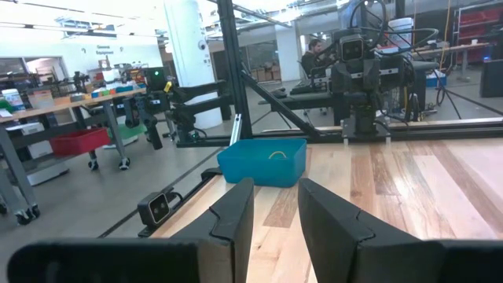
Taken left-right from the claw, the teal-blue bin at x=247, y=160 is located 24 millimetres left.
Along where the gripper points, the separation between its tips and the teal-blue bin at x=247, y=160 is 391 millimetres.
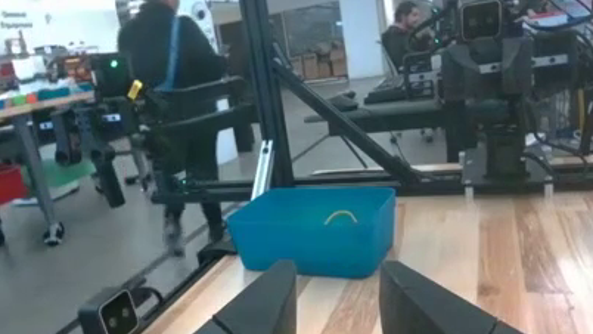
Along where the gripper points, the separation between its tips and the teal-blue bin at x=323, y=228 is 377 millimetres.
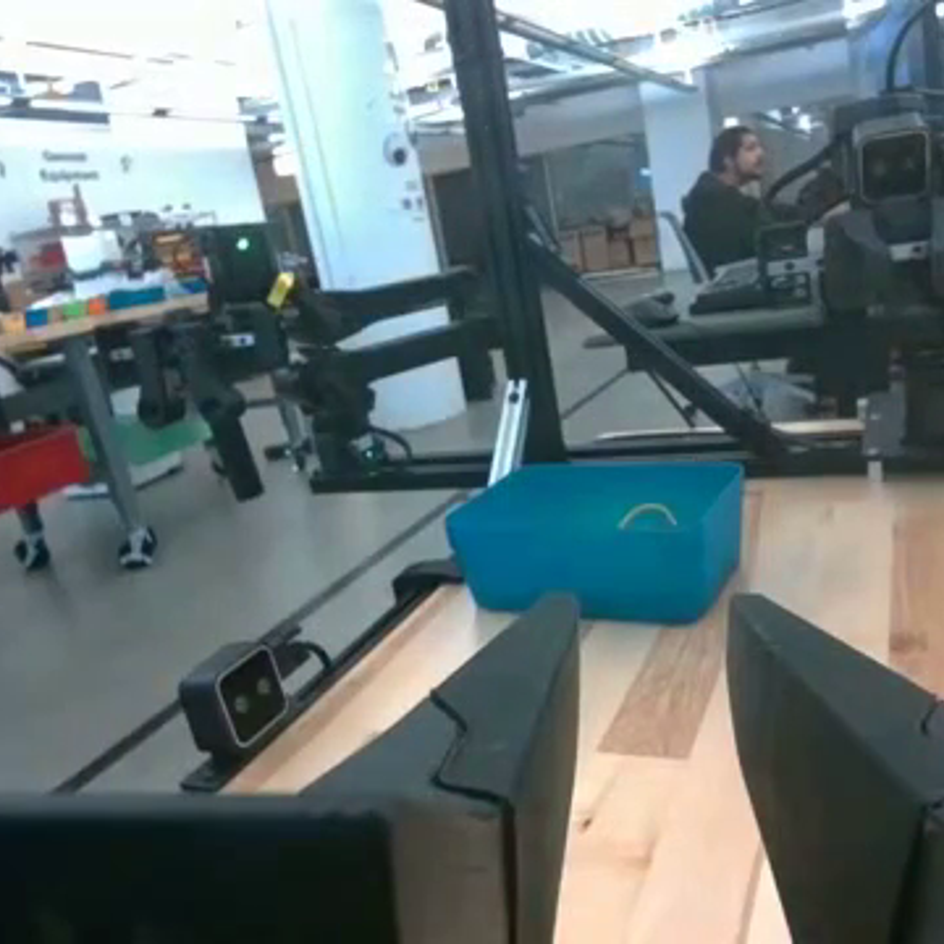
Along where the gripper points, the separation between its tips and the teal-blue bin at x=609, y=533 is 378 millimetres.
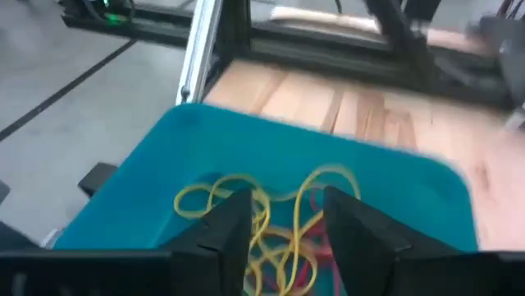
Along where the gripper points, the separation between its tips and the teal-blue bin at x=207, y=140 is 91 millimetres.
